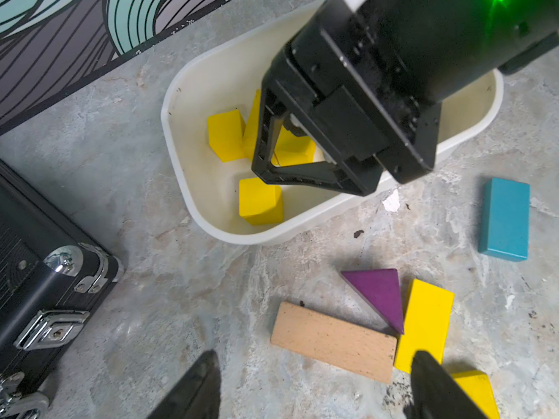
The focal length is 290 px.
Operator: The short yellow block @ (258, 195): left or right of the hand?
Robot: Left
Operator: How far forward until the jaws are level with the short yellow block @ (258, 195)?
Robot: Approx. 14.4 cm
